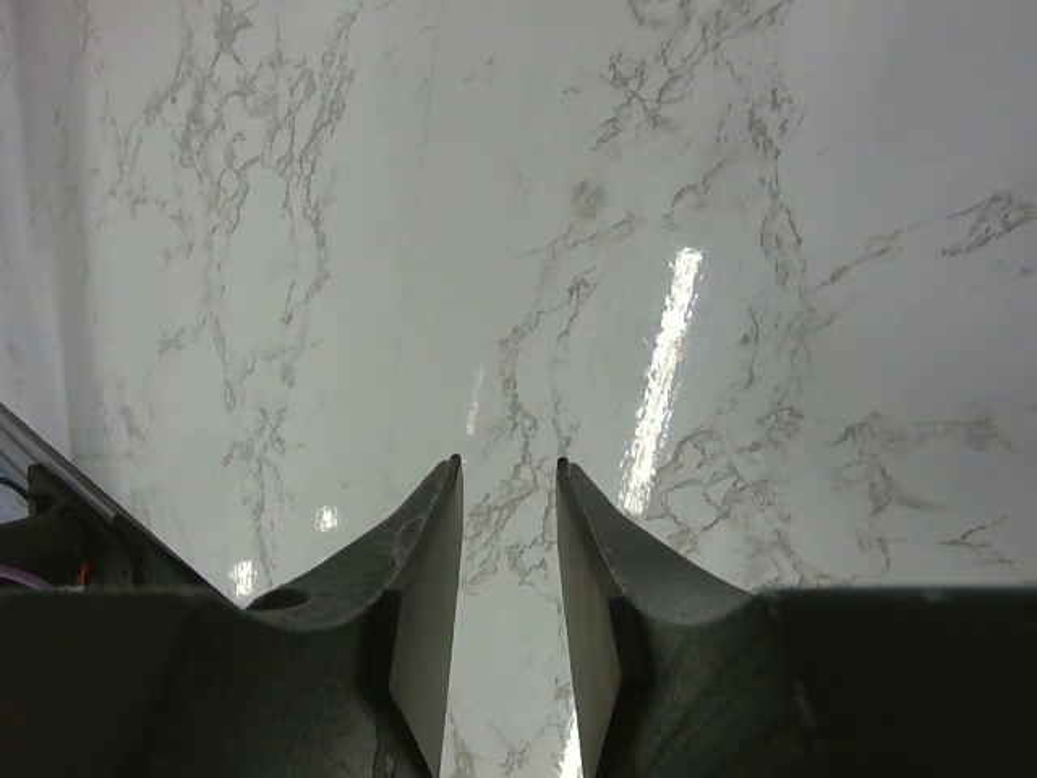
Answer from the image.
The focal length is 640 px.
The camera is 199 millimeters above the table.
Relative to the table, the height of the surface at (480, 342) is 0 millimeters.
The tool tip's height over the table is 83 millimeters.
